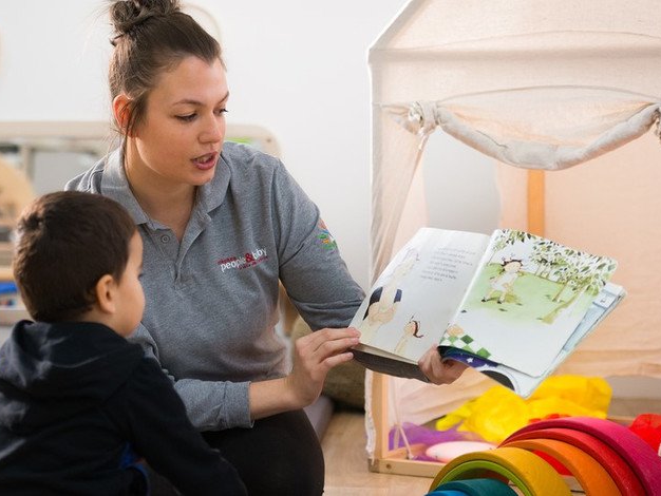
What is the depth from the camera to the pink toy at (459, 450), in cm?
278.3
